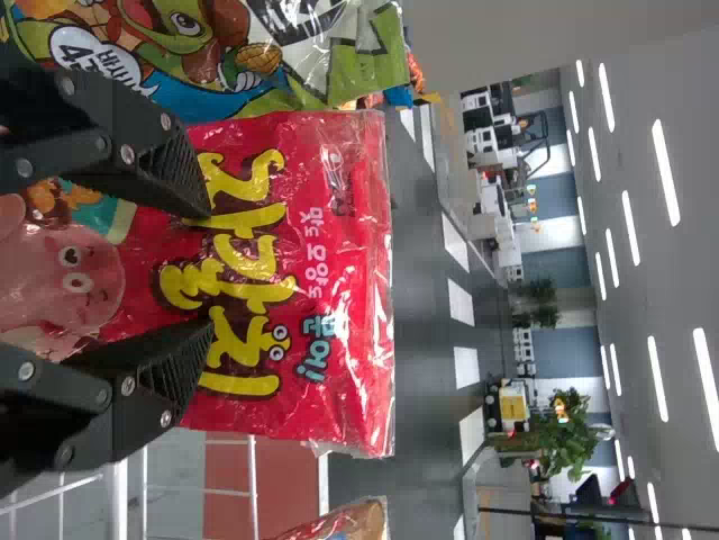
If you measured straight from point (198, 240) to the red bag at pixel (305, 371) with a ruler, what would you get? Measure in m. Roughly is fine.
0.06
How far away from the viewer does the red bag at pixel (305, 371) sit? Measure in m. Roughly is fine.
0.16
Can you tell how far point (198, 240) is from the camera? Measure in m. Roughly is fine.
0.17
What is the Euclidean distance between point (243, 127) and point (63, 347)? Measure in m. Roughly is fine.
0.11
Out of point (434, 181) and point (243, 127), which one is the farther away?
point (434, 181)
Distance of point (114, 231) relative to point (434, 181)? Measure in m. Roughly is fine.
5.88
